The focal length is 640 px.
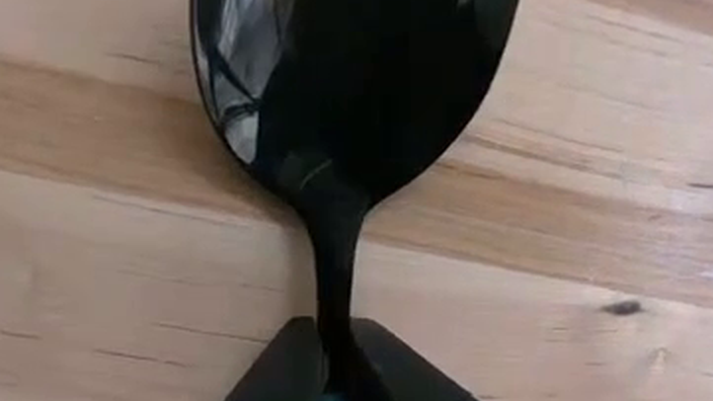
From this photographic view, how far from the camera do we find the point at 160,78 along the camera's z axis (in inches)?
3.66

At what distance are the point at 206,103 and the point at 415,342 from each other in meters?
0.058

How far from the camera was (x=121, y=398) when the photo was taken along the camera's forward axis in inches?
4.19

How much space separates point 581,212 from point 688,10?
3.5 centimetres

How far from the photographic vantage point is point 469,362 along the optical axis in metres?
0.120

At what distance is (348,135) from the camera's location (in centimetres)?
9.3

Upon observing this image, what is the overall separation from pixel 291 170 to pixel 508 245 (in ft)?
0.143

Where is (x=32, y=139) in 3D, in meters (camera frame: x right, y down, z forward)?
(-0.049, -0.009, 0.091)

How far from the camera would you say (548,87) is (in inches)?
4.27

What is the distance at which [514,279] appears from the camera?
11.7 centimetres

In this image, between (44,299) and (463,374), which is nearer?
(44,299)

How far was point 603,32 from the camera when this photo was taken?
0.108 m

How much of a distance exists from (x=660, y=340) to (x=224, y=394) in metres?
0.083

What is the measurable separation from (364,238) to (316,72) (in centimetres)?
3.1

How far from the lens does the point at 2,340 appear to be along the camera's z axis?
9.8 cm

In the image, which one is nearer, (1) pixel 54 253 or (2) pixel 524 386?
(1) pixel 54 253

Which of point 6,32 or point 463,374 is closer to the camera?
point 6,32

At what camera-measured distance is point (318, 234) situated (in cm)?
9.9

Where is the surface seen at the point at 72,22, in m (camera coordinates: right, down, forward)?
(-0.041, -0.026, 0.088)

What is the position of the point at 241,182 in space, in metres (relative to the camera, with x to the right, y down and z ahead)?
(-0.018, -0.003, 0.100)
